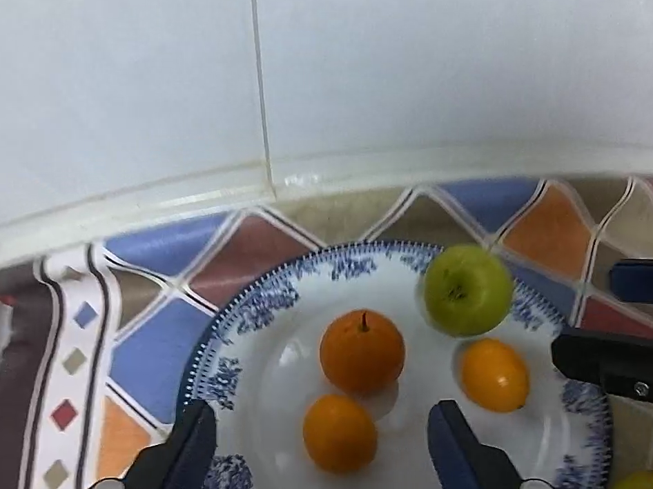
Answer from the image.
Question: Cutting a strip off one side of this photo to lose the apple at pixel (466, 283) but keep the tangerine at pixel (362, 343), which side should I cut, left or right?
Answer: right

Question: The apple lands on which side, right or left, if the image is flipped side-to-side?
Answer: left

